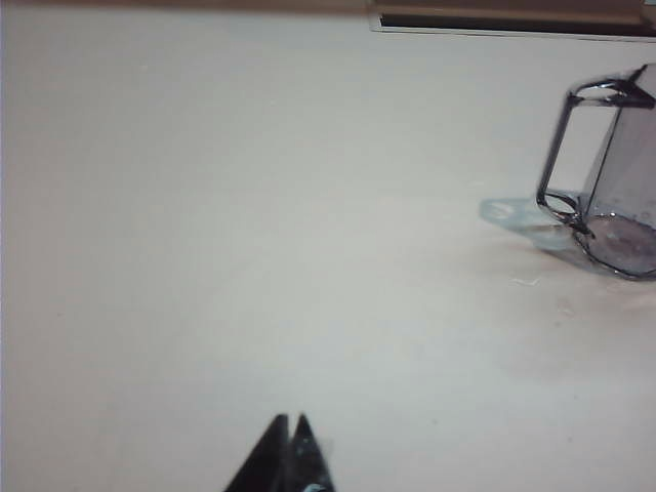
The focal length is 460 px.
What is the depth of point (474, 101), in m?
0.447
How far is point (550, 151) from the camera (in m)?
0.381
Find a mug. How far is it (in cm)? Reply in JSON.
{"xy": [611, 215], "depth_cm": 26.7}
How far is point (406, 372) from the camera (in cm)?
23.0
